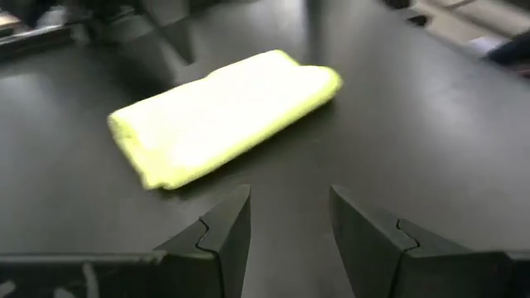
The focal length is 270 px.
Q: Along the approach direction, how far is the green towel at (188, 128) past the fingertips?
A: 4.3 inches
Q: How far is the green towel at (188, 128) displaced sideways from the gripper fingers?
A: left: 2.9 inches
